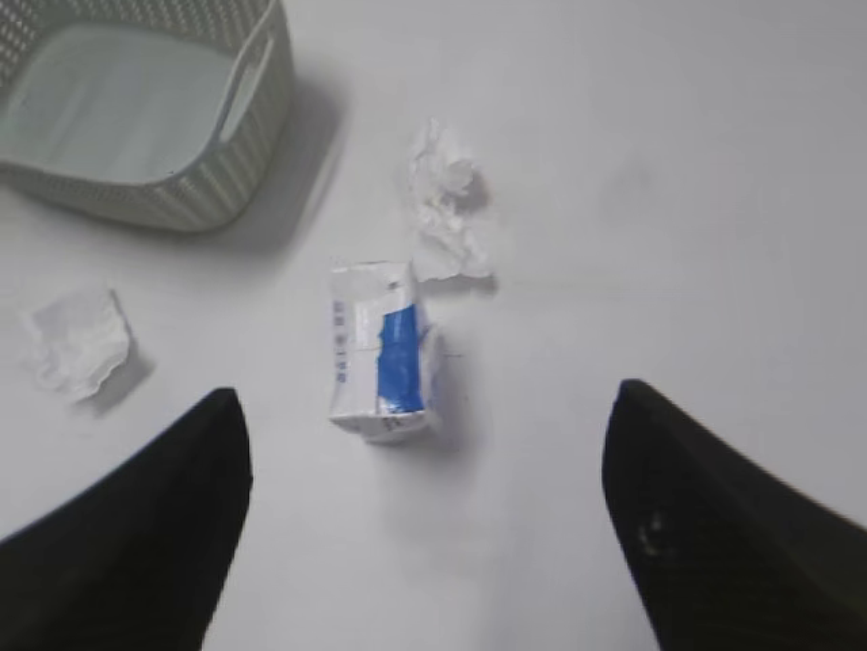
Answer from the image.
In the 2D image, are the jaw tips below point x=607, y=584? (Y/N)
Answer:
N.
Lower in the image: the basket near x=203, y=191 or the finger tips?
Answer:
The finger tips.
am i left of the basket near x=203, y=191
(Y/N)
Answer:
N.
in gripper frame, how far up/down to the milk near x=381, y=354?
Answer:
Down 48 millimeters.
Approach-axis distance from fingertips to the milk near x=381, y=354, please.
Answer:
Roughly 119 millimeters.
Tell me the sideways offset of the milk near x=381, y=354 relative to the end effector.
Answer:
Left 16 millimeters.
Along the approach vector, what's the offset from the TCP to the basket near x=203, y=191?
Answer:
Roughly 216 millimeters.
